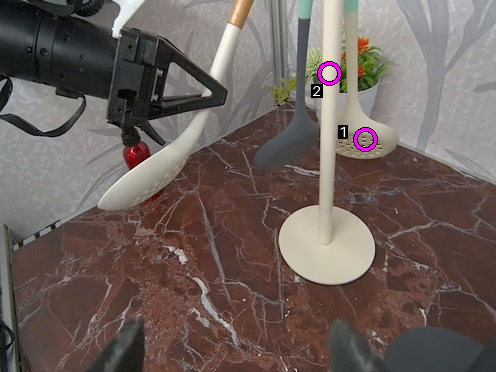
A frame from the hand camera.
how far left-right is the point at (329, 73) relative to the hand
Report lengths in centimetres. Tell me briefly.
Roughly 9.8cm right.
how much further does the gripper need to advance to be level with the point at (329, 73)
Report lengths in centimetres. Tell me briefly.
Roughly 26.5cm.
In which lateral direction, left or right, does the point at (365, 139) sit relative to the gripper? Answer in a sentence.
I'd say right.
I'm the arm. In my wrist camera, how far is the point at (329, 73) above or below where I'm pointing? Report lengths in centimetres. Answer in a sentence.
You need 1.8cm up.
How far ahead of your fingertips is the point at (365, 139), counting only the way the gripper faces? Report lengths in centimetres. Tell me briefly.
28.7cm along the approach axis.
